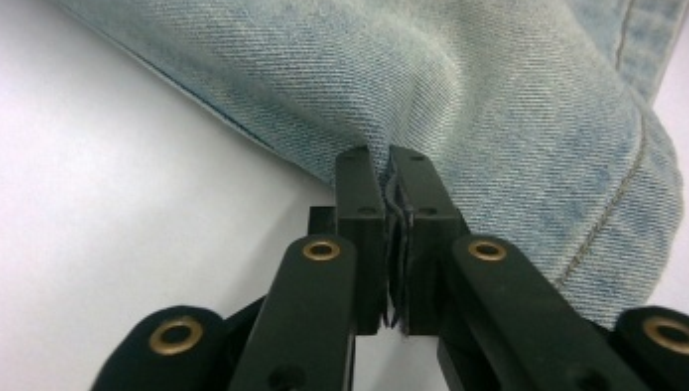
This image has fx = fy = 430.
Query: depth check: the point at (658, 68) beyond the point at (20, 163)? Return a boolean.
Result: true
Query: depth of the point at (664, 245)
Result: roughly 96 mm
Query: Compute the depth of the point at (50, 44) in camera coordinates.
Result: roughly 143 mm
